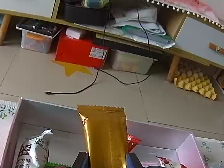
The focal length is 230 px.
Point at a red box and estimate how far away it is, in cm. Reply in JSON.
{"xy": [81, 49], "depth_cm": 100.2}
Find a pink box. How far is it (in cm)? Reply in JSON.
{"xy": [188, 141], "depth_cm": 33.3}
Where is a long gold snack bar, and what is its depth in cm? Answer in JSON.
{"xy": [105, 151], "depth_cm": 15.7}
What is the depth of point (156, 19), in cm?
107.8
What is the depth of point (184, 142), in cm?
34.1
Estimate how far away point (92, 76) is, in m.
1.026
